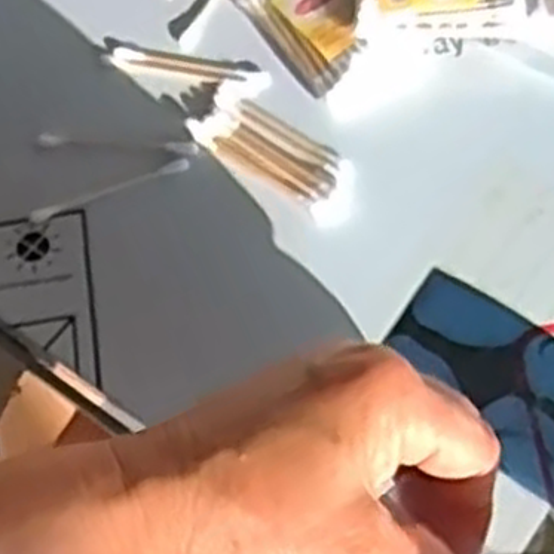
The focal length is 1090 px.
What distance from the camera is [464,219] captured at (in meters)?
0.462

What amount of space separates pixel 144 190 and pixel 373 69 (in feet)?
0.376

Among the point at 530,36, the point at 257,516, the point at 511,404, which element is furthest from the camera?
the point at 530,36

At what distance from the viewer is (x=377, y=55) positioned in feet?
1.575

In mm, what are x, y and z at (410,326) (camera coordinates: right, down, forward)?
(55, 20, 448)

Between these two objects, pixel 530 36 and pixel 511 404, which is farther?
pixel 530 36

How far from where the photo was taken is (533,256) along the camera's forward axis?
457mm

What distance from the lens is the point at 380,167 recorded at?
47.5cm

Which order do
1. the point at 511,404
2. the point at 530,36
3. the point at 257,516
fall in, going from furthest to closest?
1. the point at 530,36
2. the point at 511,404
3. the point at 257,516

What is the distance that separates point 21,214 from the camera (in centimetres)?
47.3

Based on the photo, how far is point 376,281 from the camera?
45.5 cm

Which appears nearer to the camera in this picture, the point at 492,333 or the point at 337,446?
the point at 337,446

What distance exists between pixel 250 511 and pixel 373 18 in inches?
10.30

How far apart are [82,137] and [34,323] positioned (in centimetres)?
9.0

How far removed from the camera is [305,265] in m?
0.463

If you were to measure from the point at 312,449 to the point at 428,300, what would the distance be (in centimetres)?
17.2

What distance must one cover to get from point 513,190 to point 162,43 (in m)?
0.175

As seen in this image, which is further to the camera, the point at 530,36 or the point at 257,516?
the point at 530,36

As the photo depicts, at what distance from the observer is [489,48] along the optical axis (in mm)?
494

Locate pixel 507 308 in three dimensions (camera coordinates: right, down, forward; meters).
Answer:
(0.095, 0.013, 0.449)

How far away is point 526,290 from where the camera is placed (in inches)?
17.74

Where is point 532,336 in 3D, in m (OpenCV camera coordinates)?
(0.104, 0.024, 0.442)

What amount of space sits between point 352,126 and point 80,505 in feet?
0.830
